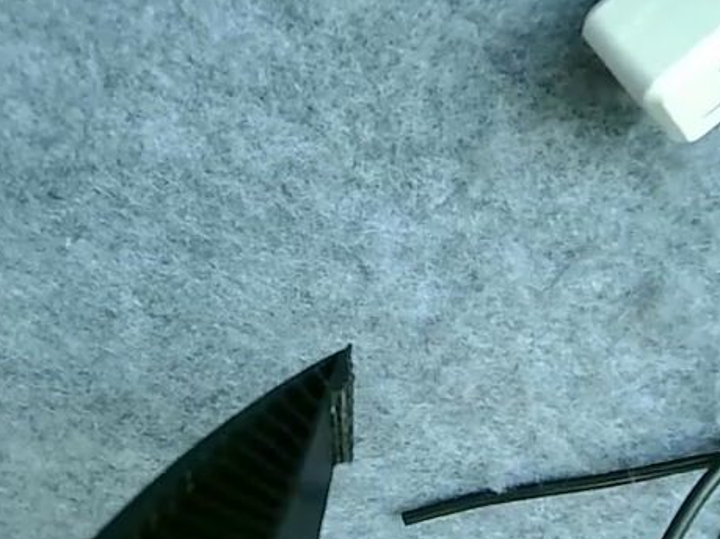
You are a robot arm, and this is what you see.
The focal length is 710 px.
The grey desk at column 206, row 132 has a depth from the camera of 6in.
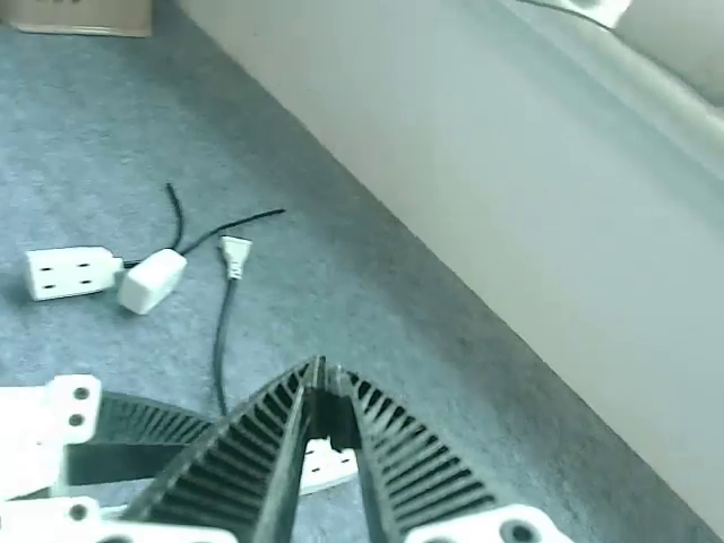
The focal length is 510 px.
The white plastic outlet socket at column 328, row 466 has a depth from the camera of 13in.
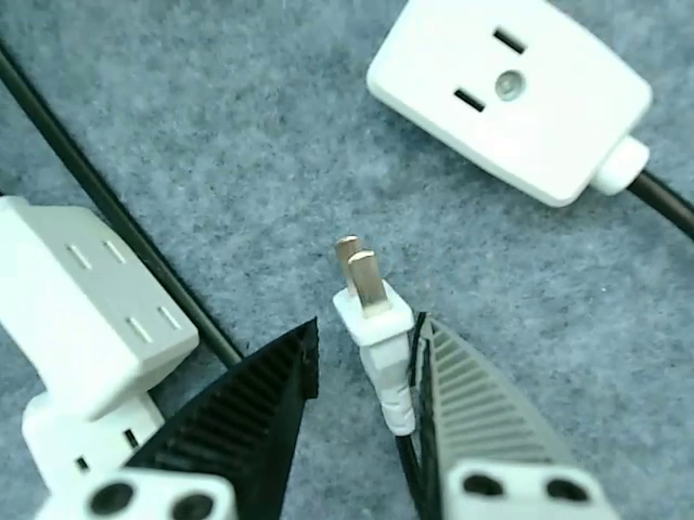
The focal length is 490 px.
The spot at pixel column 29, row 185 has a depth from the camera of 5in.
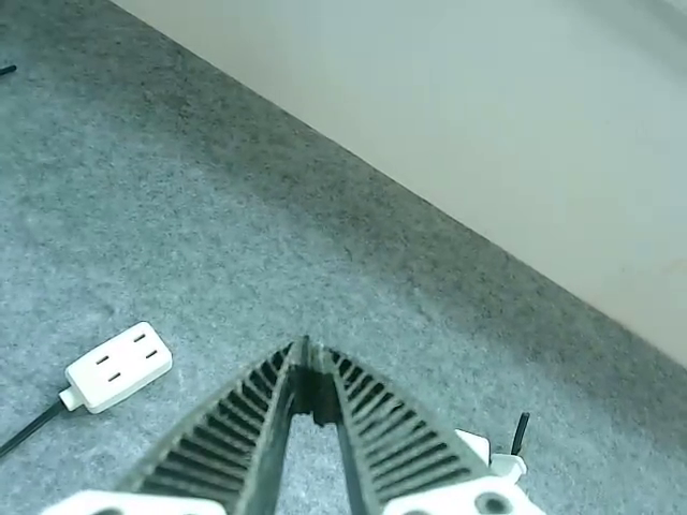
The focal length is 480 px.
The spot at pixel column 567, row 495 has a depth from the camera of 14in.
